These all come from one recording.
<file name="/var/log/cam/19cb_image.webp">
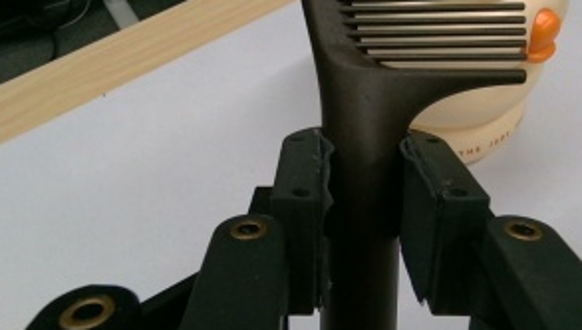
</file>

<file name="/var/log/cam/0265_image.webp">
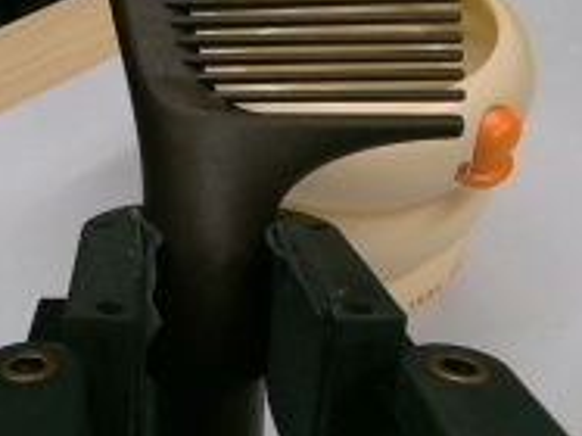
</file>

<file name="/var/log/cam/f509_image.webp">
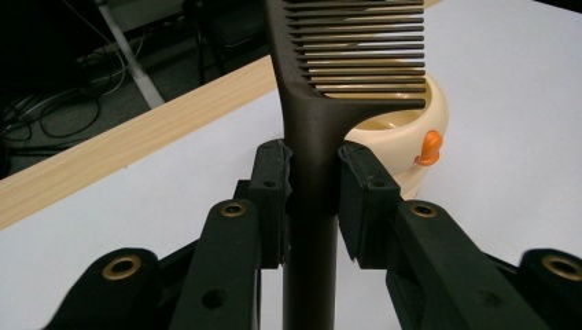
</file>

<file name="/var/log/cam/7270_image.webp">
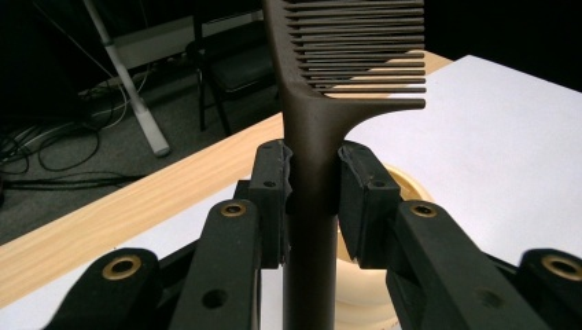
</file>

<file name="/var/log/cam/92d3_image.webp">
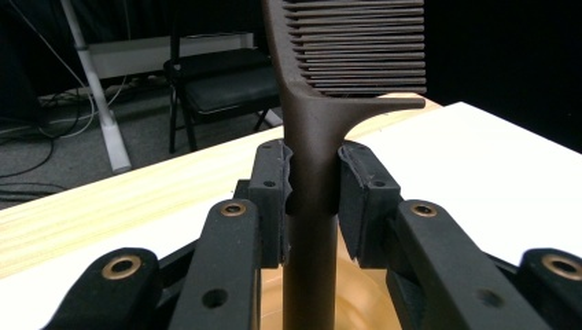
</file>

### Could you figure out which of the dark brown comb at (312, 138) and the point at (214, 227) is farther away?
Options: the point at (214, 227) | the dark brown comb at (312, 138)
the dark brown comb at (312, 138)

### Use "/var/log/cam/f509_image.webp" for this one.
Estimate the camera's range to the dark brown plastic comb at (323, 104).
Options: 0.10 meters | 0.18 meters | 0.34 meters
0.10 meters

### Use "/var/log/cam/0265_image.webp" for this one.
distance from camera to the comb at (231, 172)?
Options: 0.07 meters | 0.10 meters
0.10 meters

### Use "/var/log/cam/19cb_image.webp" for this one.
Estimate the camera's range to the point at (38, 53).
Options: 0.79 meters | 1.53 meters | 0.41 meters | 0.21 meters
1.53 meters

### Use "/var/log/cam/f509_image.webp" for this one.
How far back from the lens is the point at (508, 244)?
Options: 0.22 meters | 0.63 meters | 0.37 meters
0.22 meters

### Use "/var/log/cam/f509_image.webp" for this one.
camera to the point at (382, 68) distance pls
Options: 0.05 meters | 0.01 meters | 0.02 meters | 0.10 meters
0.10 meters

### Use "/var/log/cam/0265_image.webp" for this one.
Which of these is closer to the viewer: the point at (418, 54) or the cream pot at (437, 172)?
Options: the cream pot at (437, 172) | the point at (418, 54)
the point at (418, 54)

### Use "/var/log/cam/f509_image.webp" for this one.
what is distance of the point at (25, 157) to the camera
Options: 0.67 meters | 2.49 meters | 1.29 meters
1.29 meters

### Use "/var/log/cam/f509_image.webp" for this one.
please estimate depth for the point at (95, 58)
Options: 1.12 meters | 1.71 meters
1.71 meters

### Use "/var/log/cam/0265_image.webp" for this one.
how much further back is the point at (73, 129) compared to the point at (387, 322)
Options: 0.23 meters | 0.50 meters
0.23 meters

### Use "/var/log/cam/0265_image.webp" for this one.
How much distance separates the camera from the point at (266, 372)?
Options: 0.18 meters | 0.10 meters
0.10 meters

